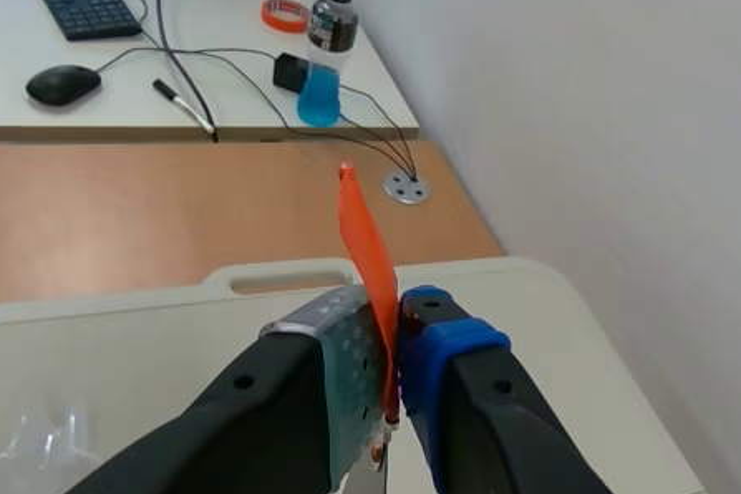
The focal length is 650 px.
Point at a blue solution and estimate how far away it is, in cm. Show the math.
Pixel: (319, 101)
Edges: (313, 125), (332, 69)
Apparent size = √((332 - 313)² + (125 - 69)²) = 59 px
True size ≈ 9.3 cm
Depth = focal length × true size / apparent size = 650 × 9.3 / 59 = 102.5 cm
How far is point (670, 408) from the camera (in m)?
0.735
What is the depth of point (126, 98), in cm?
94.0
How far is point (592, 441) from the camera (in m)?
0.521
